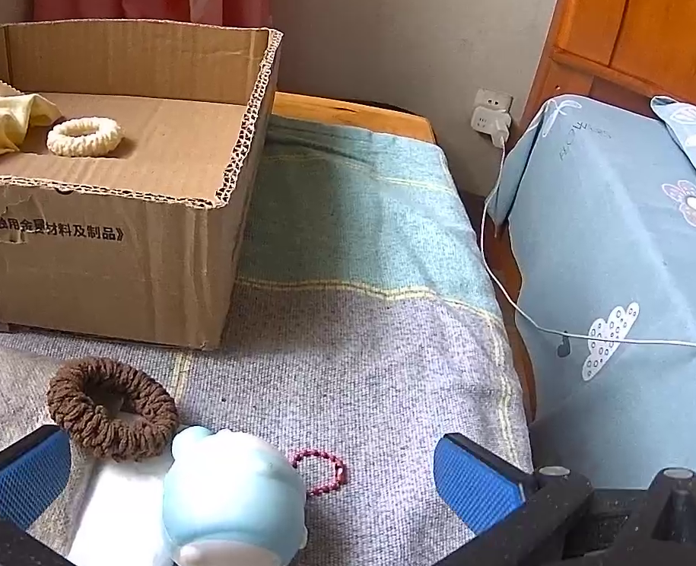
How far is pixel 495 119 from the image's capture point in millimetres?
1247

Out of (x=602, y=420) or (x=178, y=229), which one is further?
(x=602, y=420)

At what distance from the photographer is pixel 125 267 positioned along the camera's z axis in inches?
7.84

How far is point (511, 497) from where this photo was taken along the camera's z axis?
0.324 feet

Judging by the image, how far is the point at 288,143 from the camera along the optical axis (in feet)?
1.275

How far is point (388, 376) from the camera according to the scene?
9.57 inches

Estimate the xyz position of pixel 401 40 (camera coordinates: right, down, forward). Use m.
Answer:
(0.131, -0.529, 1.166)

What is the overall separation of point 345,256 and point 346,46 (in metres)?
1.005

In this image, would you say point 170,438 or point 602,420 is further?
point 602,420

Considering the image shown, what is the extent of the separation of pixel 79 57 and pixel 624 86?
1018 mm

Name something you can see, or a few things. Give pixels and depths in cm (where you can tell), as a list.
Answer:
- cream scrunchie (85, 135): 30.6 cm
- pink bead bracelet (321, 470)
- light blue plush toy (232, 504): 14.8 cm
- brown scrunchie (112, 407): 18.8 cm
- open cardboard box (91, 253): 19.4 cm

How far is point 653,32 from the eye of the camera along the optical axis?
936 millimetres

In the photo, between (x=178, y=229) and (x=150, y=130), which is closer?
(x=178, y=229)

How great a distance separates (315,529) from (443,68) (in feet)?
3.892

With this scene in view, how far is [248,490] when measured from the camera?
151 millimetres

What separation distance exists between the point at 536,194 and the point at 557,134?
0.394 ft

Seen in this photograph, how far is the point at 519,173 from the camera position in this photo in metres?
1.112

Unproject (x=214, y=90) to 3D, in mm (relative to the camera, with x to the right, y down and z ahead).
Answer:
(-97, -145, 400)
